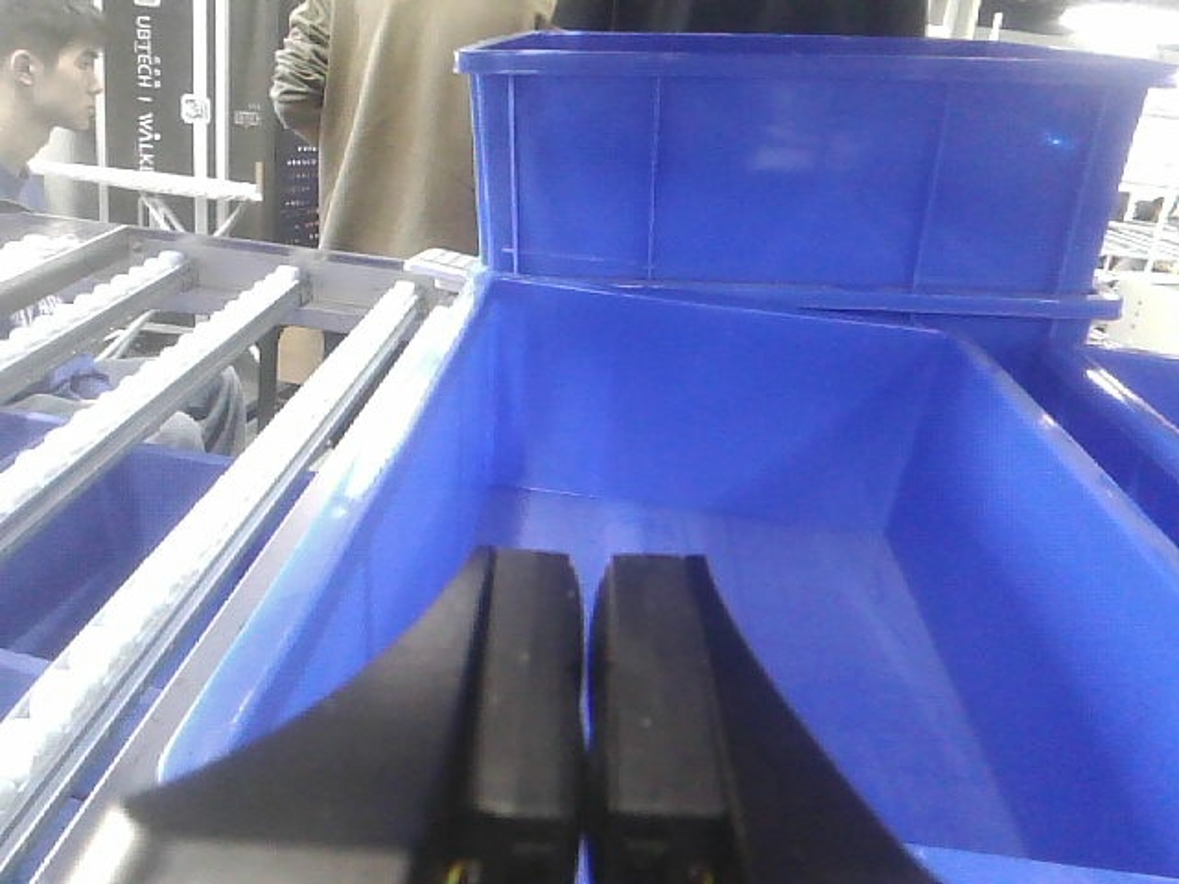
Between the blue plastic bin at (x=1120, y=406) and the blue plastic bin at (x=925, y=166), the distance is 19.7 cm.
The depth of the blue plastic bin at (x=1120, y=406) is 55.4 cm.
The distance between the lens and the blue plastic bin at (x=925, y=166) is 61.8 cm.
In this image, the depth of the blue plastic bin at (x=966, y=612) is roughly 54.0 cm.
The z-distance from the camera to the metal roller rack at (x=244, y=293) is 113.4 cm.
